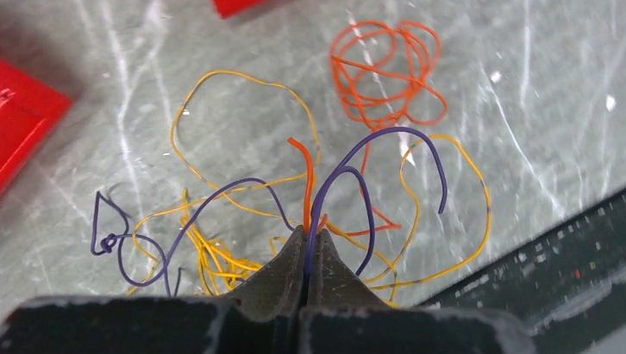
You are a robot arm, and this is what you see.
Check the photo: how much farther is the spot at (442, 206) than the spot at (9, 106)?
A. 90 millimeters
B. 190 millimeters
A

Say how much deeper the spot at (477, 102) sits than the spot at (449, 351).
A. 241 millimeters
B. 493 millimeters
A

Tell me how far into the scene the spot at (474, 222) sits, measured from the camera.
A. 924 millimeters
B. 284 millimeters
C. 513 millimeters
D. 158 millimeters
B

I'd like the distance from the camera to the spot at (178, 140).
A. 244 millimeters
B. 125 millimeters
A

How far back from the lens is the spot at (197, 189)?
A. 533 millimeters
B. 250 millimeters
B

